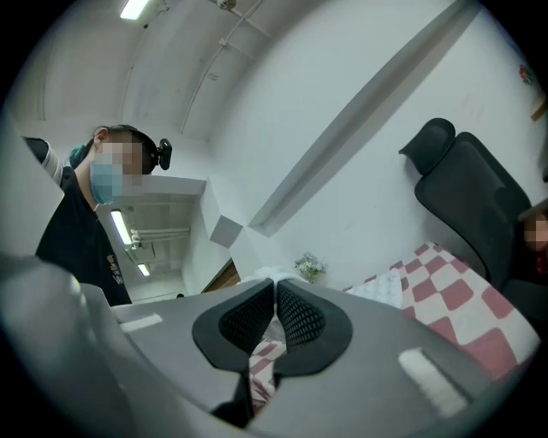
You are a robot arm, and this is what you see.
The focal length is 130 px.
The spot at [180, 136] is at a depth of one hundred forty-nine centimetres.
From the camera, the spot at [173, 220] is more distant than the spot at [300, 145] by one hundred ninety-six centimetres.
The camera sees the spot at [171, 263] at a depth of four hundred twenty-eight centimetres.
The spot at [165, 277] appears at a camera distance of four hundred thirty-one centimetres.
